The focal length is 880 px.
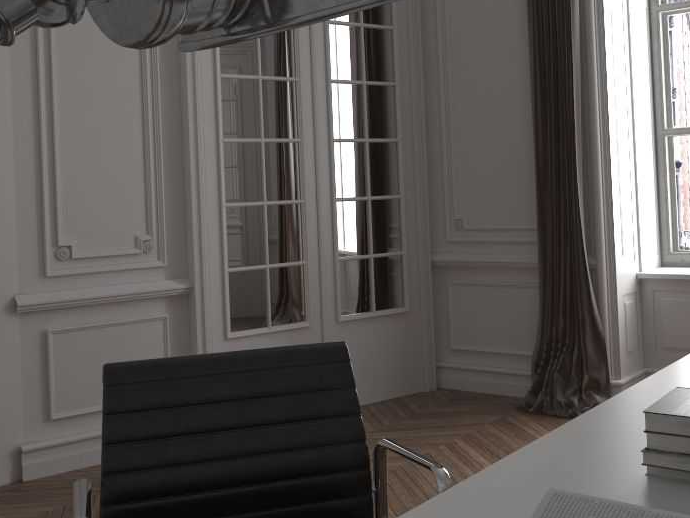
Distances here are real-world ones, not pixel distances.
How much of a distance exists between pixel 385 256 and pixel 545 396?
1177mm

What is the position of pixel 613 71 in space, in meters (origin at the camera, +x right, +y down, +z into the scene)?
(1.46, -1.02, 4.73)

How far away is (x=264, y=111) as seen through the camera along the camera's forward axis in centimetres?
465

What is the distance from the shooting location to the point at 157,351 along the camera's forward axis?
4399 millimetres

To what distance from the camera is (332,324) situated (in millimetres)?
4960

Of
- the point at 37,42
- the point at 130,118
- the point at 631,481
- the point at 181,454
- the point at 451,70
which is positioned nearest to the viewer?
the point at 631,481

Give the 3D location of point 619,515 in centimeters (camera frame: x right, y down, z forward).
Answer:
(31, 29, 104)

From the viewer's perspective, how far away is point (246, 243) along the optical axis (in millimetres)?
4619

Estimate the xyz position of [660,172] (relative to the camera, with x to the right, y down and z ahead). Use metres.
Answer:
(1.87, -0.51, 5.18)

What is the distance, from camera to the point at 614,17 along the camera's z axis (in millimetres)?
4730

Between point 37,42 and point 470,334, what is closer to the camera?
point 37,42

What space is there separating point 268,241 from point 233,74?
895 mm

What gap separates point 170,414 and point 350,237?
11.2 ft

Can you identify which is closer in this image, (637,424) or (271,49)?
(637,424)

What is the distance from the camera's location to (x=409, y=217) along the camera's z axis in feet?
17.3

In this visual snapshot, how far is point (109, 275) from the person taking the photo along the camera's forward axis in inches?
167

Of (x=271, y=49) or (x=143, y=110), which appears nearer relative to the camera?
(x=143, y=110)

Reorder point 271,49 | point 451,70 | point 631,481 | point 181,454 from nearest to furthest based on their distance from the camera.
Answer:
point 631,481 < point 181,454 < point 271,49 < point 451,70

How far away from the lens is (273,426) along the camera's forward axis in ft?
5.58

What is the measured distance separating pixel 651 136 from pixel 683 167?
9.34 feet

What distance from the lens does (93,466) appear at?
4198 mm

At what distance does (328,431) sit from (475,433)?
2854 millimetres

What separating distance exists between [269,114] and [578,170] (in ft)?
5.49
